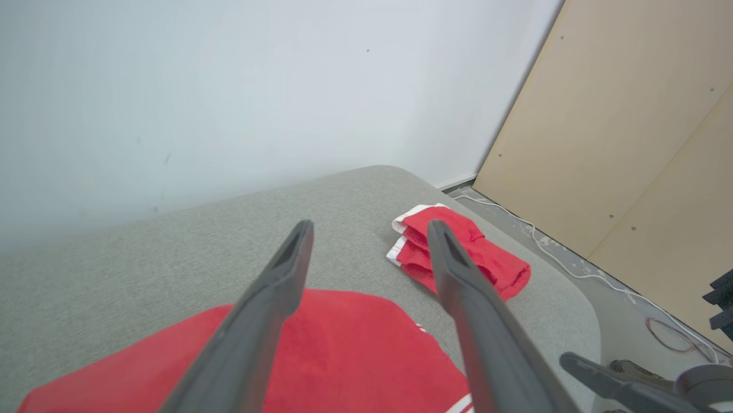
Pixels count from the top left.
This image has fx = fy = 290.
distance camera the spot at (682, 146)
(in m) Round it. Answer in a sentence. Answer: From the viewpoint of this photo, the spot at (682, 146) is 0.84 m away.
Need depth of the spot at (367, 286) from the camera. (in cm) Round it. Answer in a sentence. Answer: The distance between the lens and the spot at (367, 286) is 31 cm.
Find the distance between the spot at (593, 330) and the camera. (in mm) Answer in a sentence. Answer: The camera sees the spot at (593, 330) at a depth of 374 mm.
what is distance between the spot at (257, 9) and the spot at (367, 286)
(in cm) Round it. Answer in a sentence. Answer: The spot at (257, 9) and the spot at (367, 286) sit about 41 cm from each other.
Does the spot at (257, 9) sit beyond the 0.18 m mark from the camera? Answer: Yes.
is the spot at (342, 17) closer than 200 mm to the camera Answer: No.
